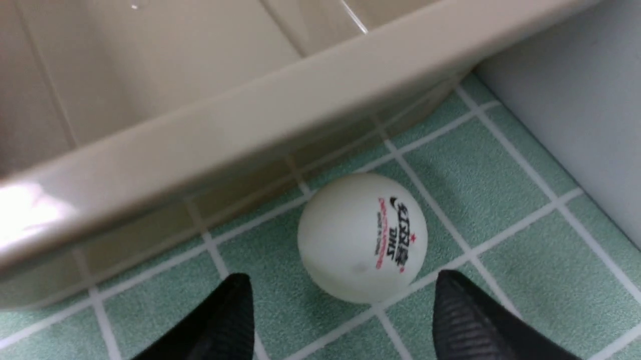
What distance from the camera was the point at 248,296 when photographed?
0.109 meters

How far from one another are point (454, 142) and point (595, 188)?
5.5 centimetres

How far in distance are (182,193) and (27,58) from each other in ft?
0.516

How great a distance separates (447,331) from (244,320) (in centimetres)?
4.7

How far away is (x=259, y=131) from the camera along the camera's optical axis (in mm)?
69

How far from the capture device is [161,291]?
0.481ft

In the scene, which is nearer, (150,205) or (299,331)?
(150,205)

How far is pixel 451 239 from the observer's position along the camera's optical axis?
16.2 centimetres

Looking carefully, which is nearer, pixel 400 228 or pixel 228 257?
pixel 400 228

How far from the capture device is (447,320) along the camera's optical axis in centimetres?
10.6

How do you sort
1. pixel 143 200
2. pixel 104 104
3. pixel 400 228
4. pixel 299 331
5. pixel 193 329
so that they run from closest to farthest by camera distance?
pixel 143 200 → pixel 193 329 → pixel 400 228 → pixel 299 331 → pixel 104 104

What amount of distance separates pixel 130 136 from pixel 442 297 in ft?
0.254

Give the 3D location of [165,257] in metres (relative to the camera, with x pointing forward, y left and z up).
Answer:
(0.152, 0.055, -0.023)

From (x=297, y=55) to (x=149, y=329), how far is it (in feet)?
0.387

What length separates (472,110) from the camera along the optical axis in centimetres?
18.8

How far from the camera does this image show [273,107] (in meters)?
0.071

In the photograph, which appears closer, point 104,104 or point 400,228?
point 400,228

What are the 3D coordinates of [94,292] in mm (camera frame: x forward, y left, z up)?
(145, 75, -33)

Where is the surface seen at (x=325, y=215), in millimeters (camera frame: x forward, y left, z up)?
(124, 1, -8)

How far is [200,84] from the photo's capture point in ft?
0.582

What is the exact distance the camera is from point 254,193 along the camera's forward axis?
14.2 cm

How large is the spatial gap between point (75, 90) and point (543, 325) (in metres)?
0.188

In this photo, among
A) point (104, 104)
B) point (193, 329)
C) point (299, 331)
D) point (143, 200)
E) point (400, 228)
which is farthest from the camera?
point (104, 104)
